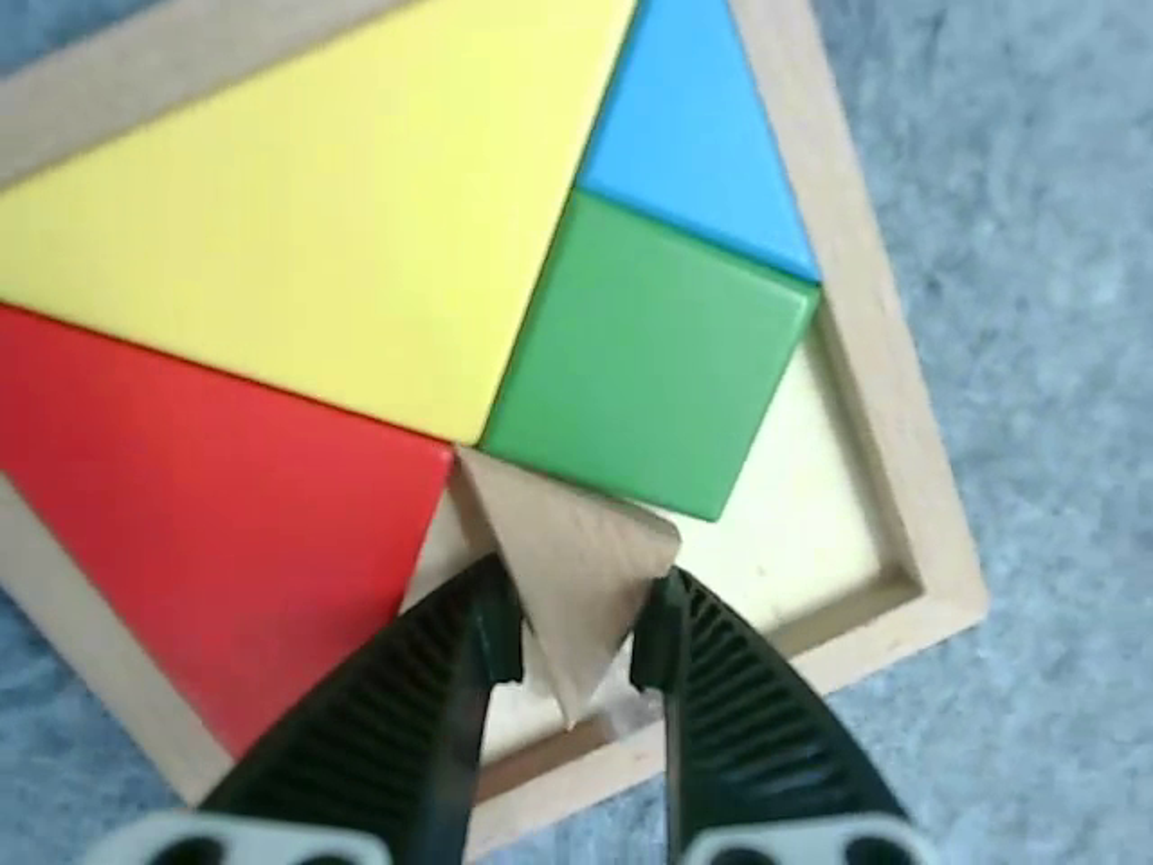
Printed on a clear overhead transparency and flipped over, which side of the plain wooden triangle near 582,554 would the yellow triangle near 326,233 show up on, right or left? -> Right
Numbering them 1 and 2 from the left in this photo, which gets number 1, the green square or the yellow triangle near 326,233? -> The yellow triangle
If the picture were reflected across its vertical centre line, is the red triangle near 245,518 then to the left or right of the plain wooden triangle near 582,554? -> Right
If the items were listed from top to bottom as they appear in the image, would the green square come after the plain wooden triangle near 582,554? -> No
Moving the red triangle near 245,518 the greatest distance sideways to touch a side border, which border, left or right, would it touch? -> Right
